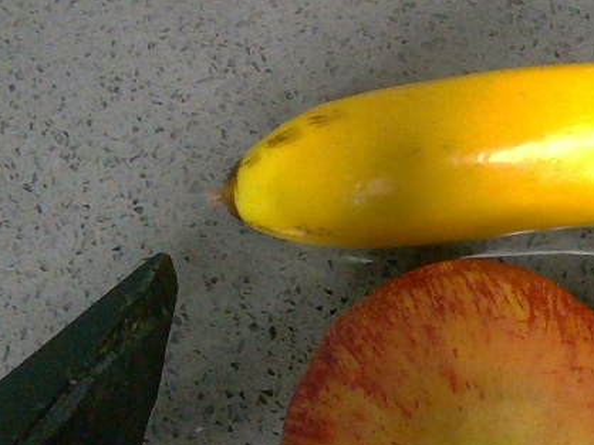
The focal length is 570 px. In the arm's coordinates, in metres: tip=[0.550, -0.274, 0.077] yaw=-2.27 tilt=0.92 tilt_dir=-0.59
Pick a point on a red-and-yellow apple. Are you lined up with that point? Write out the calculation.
Red-and-yellow apple: at (471, 368)
Where the gripper would land, going straight down: (401, 262)
Gap right in the image ≈ 0.010 m
Gap up in the image ≈ -0.018 m
Image right, in the arm's axes = (cos(yaw), sin(yaw)) = (cos(-2.27), sin(-2.27)) = (-0.644, -0.765)
Image up, in the arm's axes = (-sin(yaw), cos(yaw)) = (0.765, -0.644)
Move = gap right × image right + gap up × image up = 0.010 × (-0.644, -0.765) + (-0.018) × (0.765, -0.644) = (-0.020, 0.004) m
New position = tip + move = (0.550, -0.274) + (-0.020, 0.004) = (0.530, -0.270) m
Length of the move = √((-0.020)² + 0.004²) = 0.02040 m
Lined up (within 0.02 m)? 0.02040 ≥ 0.02, so no
